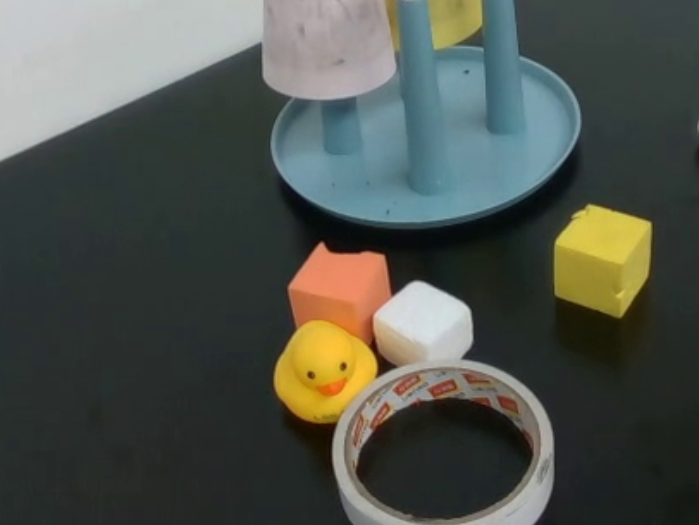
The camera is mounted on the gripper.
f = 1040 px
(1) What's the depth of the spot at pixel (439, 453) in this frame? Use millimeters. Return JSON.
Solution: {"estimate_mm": 459}
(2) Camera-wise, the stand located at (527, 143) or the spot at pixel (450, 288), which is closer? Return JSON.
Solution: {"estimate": "spot at pixel (450, 288)"}
